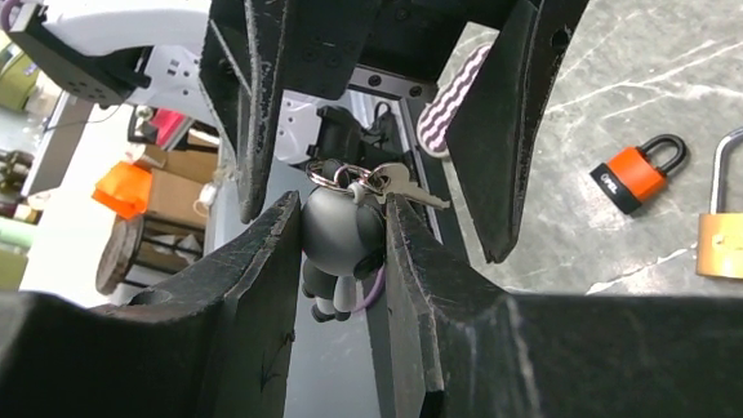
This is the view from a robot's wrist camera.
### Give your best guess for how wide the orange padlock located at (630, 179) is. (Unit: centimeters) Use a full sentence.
The orange padlock located at (630, 179) has a width of 4.2 centimeters.

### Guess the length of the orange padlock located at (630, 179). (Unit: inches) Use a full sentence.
Measured end to end, the orange padlock located at (630, 179) is approximately 2.9 inches.

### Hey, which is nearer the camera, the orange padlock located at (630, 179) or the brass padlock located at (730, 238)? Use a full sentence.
For the orange padlock located at (630, 179) versus the brass padlock located at (730, 238), closer to the camera is the brass padlock.

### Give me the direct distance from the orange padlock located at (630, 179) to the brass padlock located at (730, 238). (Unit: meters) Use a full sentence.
A string stretched from the orange padlock located at (630, 179) to the brass padlock located at (730, 238) would measure 0.082 meters.

